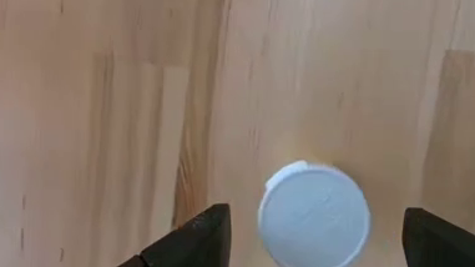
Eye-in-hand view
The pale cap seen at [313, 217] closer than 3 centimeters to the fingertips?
Yes
